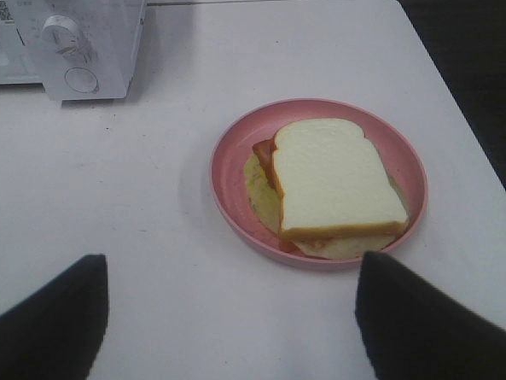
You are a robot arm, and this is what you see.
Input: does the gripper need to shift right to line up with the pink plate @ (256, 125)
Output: Yes.
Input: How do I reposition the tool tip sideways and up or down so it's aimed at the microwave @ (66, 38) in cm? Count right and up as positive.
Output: [-16.0, 4.5]
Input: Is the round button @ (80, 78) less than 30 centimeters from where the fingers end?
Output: No.
